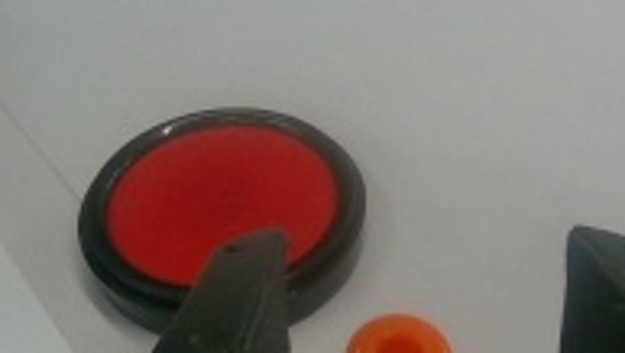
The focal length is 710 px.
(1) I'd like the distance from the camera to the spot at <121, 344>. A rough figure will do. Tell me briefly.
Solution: 16 cm.
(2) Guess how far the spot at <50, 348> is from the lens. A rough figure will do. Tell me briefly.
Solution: I'd say 16 cm.
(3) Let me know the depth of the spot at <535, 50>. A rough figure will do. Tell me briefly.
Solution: 23 cm from the camera.
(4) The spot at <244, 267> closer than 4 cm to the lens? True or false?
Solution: false
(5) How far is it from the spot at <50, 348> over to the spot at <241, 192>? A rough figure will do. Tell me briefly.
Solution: Somewhere around 6 cm.
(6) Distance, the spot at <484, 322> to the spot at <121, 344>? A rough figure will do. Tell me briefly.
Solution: Around 8 cm, point to point.
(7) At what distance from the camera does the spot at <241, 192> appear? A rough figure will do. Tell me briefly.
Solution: Depth: 17 cm.
